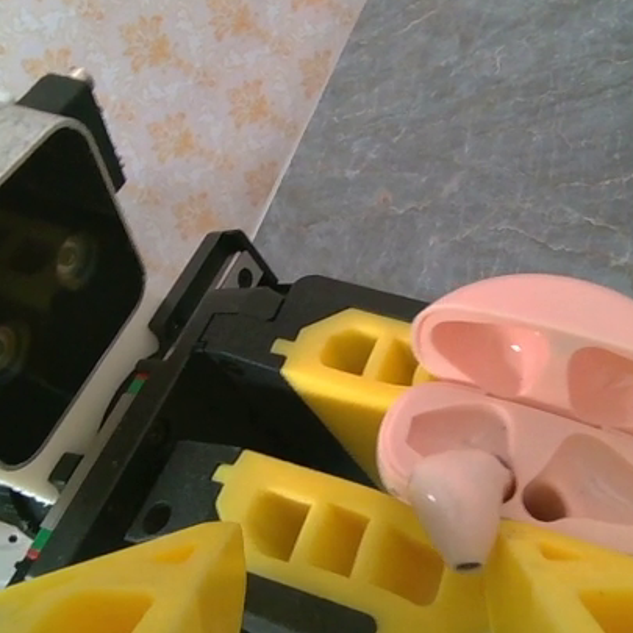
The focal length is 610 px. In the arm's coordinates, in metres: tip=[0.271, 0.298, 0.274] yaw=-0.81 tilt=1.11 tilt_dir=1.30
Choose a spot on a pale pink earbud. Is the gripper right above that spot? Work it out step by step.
Pale pink earbud: at (458, 486)
Going straight down, the gripper lands at: (397, 550)
Offset right in the image ≈ 0.018 m
Offset up in the image ≈ 0.008 m
Image right, in the arm's axes = (cos(yaw), sin(yaw)) = (cos(-0.81), sin(-0.81)) = (0.689, -0.724)
Image up, in the arm's axes = (-sin(yaw), cos(yaw)) = (0.724, 0.689)
Move = offset right × image right + offset up × image up = 0.018 × (0.689, -0.724) + 0.008 × (0.724, 0.689) = (0.018, -0.008) m
Goal = tip + move = (0.271, 0.298) + (0.018, -0.008) = (0.289, 0.290) m
Length of the move = √(0.018² + (-0.008)²) = 0.01970 m
Lined up (within 0.02 m)? 0.01970 < 0.02, so yes
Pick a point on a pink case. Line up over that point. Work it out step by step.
Pink case: at (560, 374)
Going straight down, the gripper lands at: (397, 550)
Offset right in the image ≈ 0.027 m
Offset up in the image ≈ 0.025 m
Image right, in the arm's axes = (cos(yaw), sin(yaw)) = (cos(-0.81), sin(-0.81)) = (0.689, -0.724)
Image up, in the arm's axes = (-sin(yaw), cos(yaw)) = (0.724, 0.689)
Move = offset right × image right + offset up × image up = 0.027 × (0.689, -0.724) + 0.025 × (0.724, 0.689) = (0.037, -0.002) m
Goal = tip + move = (0.271, 0.298) + (0.037, -0.002) = (0.308, 0.296) m
Length of the move = √(0.037² + (-0.002)²) = 0.037 m
Lined up before moving (within 0.02 m)? 0.037 ≥ 0.02, so no
